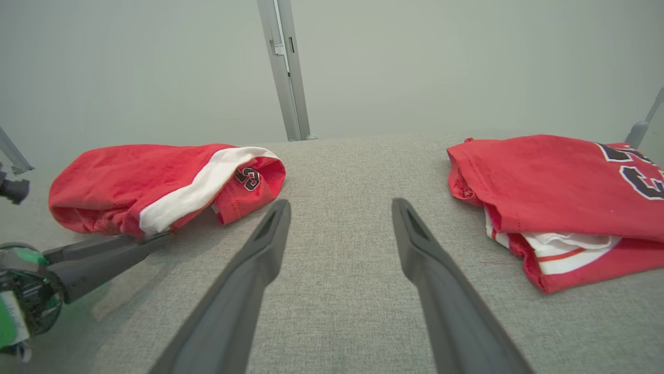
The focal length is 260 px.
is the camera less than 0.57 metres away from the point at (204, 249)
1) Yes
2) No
1
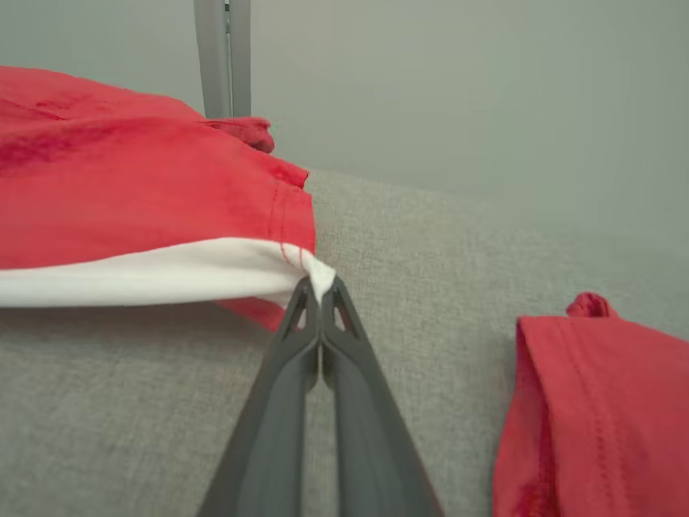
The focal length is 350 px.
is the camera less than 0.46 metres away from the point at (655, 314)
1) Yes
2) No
1
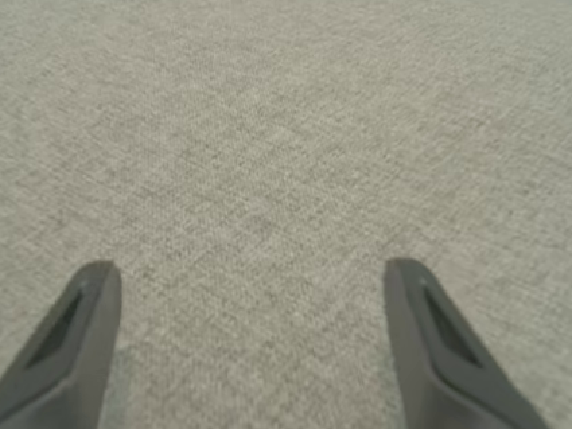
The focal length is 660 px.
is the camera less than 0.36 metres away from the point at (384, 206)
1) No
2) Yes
2
